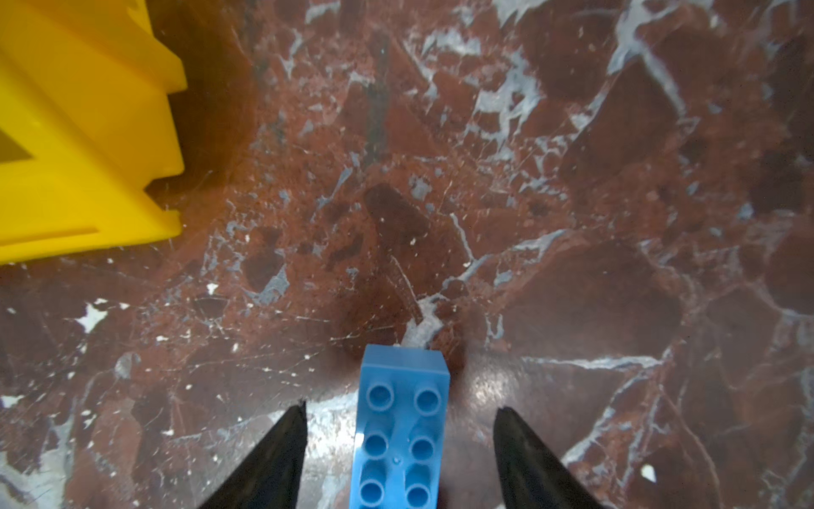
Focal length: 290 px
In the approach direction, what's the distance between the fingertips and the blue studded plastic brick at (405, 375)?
I'd say 0.4 inches.

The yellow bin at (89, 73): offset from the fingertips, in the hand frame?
It needs 3.2 inches left, 3.7 inches up and 1.1 inches forward.

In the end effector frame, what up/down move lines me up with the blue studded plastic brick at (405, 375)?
Approximately 0.3 inches up.

